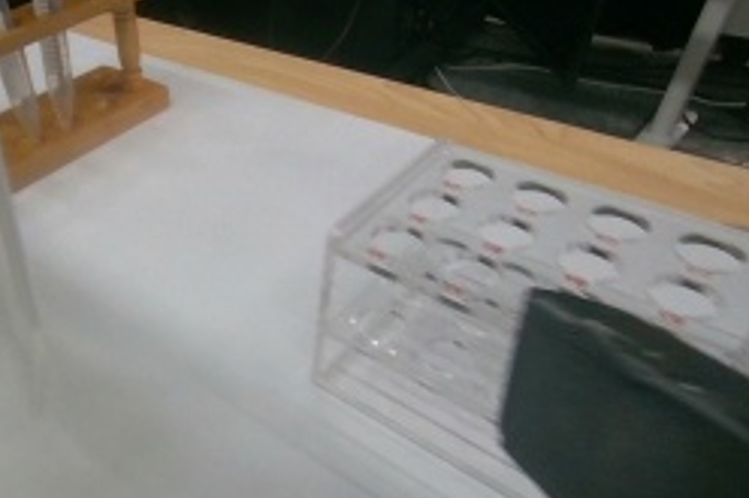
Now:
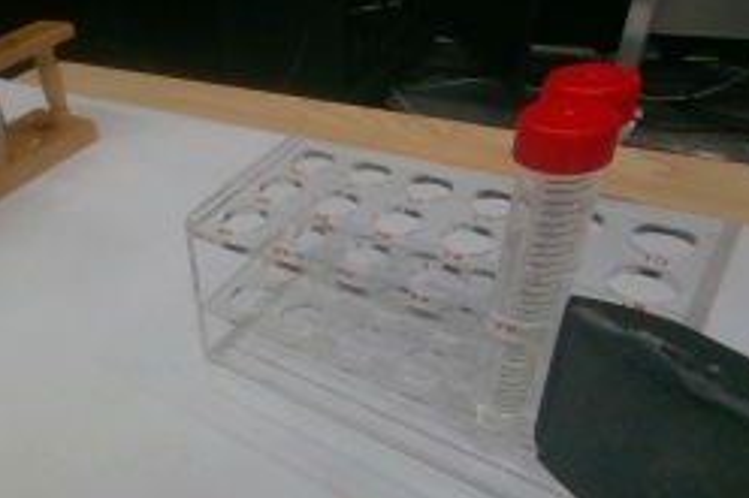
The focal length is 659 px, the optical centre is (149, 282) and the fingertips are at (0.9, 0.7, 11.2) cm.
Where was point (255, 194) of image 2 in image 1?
[405, 209]
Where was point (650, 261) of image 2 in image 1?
out of view
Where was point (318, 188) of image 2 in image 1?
[480, 209]
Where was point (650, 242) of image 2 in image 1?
out of view
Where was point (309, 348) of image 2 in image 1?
[448, 392]
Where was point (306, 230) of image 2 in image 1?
[469, 260]
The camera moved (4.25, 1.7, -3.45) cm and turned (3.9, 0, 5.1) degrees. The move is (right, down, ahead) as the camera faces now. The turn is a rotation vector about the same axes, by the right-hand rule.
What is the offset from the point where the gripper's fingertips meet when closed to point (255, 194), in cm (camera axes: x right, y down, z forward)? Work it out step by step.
Same point in image 1: (405, 209)
Lens distortion: small
Corrected for the turn = (405, 209) rotated by (-3.9, 0, -5.1) degrees = (398, 232)
Parallax in x = 398 - 255 = 143 px
Pixels from centre = 398 - 149 = 249 px
Depth = (focal length · move right - pixels from centre · move ahead) / parallax = (659 · 4.25 - 249 · (-3.45)) / 143 = (2800.75 - (-859.05)) / 143 = 3659.8 / 143 = 25.6 cm
Right of the camera = (x - centre x) · depth / focal length = (255 - 149) · 25.6 / 659 = 4.1 cm
Down from the camera = (y - centre y) · depth / focal length = (194 - 282) · 25.6 / 659 = -3.4 cm
From the fingertips = (right, down, depth) - fingertips = (4.1, -3.4, 25.6) - (0.9, 0.7, 11.2) = (3.2, -4.1, 14.4) cm
Between the fingers? no
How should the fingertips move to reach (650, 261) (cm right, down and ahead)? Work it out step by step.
Same point in image 1: out of view, so can't triangulate
Estimated depth ≈ 18.9 cm
Right of the camera = (x - centre x) · depth / focal length = (650 - 149) · 18.9 / 659 = 14.4 cm
Down from the camera = (y - centre y) · depth / focal length = (261 - 282) · 18.9 / 659 = -0.6 cm
From the fingertips = (right, down, depth) - fingertips = (14.4, -0.6, 18.9) - (0.9, 0.7, 11.2) = (13.5, -1.3, 7.7) cm
Between the fingers? no
